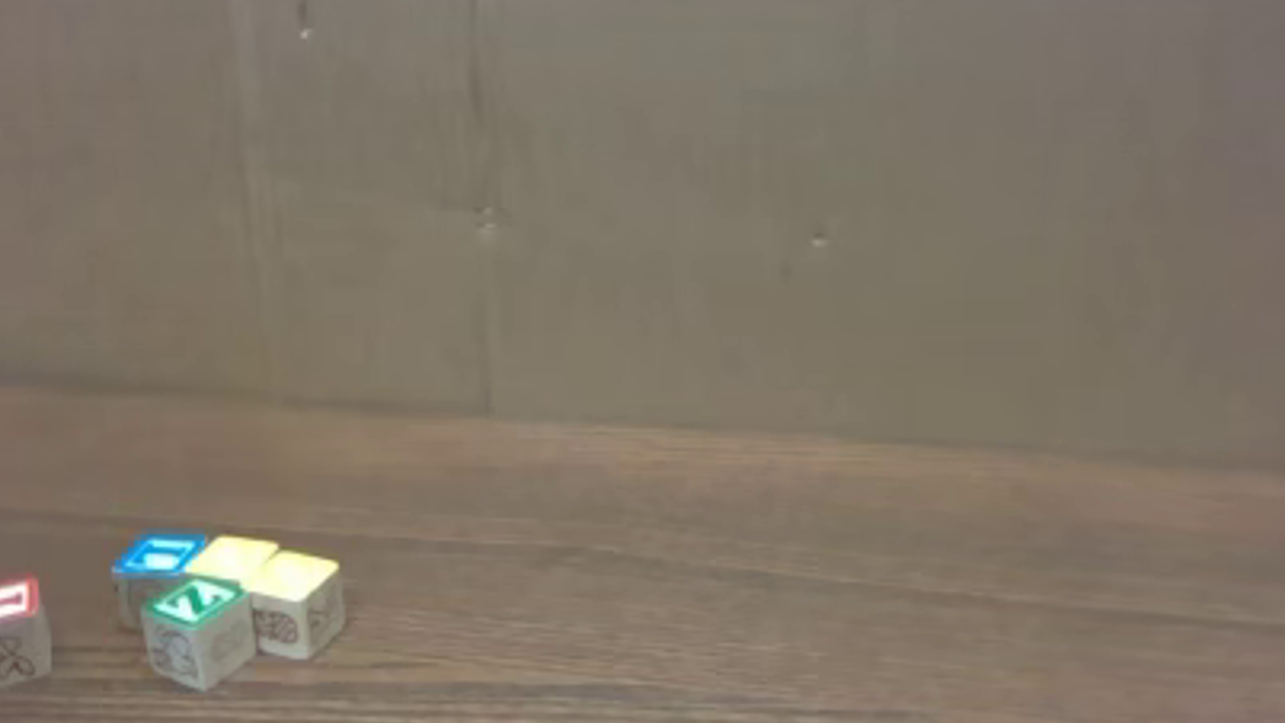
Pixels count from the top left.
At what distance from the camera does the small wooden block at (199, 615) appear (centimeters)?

39.8 cm.

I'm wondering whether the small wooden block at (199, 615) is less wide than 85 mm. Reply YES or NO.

YES.

